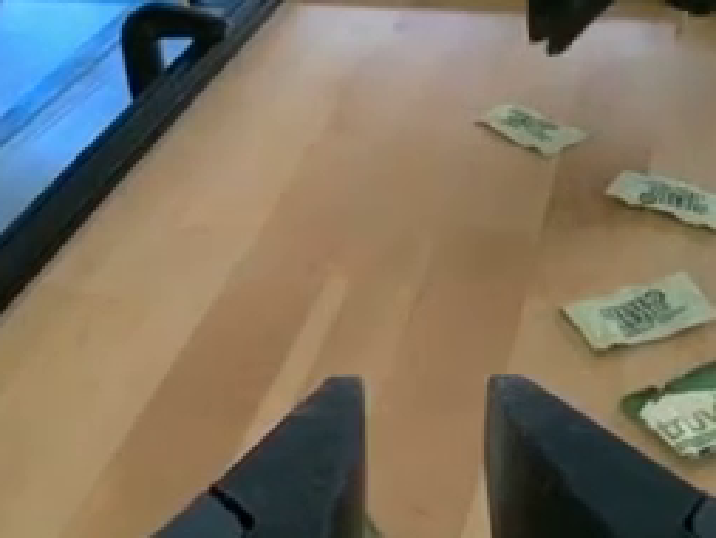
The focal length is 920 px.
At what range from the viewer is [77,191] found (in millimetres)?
502

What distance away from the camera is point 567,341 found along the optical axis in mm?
401

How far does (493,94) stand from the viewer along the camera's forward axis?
0.584 m

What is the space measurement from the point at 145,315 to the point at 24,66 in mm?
2454

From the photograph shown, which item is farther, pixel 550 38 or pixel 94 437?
pixel 550 38

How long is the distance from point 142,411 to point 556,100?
332 millimetres

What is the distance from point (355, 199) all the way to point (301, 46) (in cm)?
20.9

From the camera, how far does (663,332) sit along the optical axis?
0.402m

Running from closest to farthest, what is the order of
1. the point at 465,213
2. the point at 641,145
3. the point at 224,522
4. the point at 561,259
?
1. the point at 224,522
2. the point at 561,259
3. the point at 465,213
4. the point at 641,145

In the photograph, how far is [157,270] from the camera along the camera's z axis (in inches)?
18.11

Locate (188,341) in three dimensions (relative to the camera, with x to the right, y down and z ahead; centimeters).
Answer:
(-7.8, 3.3, 41.6)

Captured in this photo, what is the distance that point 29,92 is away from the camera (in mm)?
2498

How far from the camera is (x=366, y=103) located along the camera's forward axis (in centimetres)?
58.9

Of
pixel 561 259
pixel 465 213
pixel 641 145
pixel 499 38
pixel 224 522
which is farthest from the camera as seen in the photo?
pixel 499 38

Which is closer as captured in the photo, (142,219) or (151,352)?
(151,352)

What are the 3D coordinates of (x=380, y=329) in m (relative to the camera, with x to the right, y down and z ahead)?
(0.010, 0.027, 0.415)

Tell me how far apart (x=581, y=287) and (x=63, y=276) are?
25.5 cm

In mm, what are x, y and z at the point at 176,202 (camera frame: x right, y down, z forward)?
(-102, -37, 510)

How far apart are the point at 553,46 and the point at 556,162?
64 millimetres

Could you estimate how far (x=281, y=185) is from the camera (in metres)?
0.518

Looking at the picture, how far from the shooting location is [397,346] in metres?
0.405

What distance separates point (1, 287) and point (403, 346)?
0.200 m
